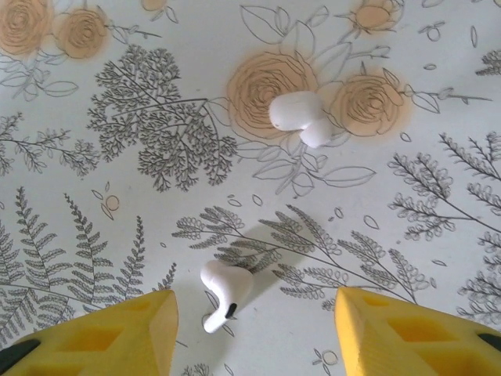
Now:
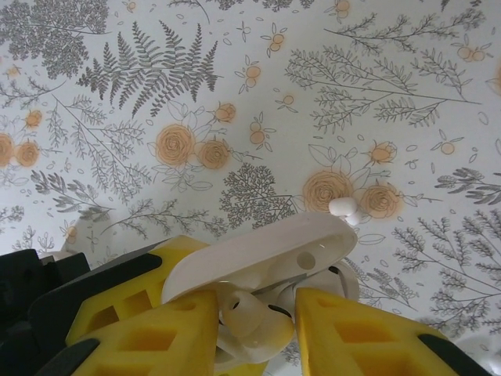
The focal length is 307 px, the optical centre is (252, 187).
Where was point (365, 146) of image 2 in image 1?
[344, 3]
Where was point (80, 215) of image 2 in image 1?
out of view
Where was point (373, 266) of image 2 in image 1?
[351, 228]
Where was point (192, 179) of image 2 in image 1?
[47, 78]
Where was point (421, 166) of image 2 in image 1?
[451, 35]
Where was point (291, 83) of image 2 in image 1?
out of view
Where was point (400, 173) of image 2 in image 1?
[408, 50]
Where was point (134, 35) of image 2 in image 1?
out of view
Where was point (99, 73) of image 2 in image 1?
out of view
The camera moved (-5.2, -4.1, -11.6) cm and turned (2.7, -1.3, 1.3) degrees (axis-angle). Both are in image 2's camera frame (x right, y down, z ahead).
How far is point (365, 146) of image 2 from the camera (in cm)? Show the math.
Match in image 1: (344, 3)
Lens distortion: small
Corrected for the turn = (344, 3) rotated by (-2.7, 1.3, -1.3) degrees = (345, 19)
Parallax in y = 19 − 146 = -127 px
Pixels from centre = 19 − 187 = -168 px
Depth = (focal length × move down − pixels from centre × move ahead) / parallax = (307 × (-4.1) − (-168) × (-11.6)) / (-127) = (-1258.7 − 1948.8) / (-127) = -3207.5 / (-127) = 25.3 cm
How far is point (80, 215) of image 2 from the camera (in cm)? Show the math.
Match in image 1: out of view, so can't triangulate
Depth ≈ 30.7 cm
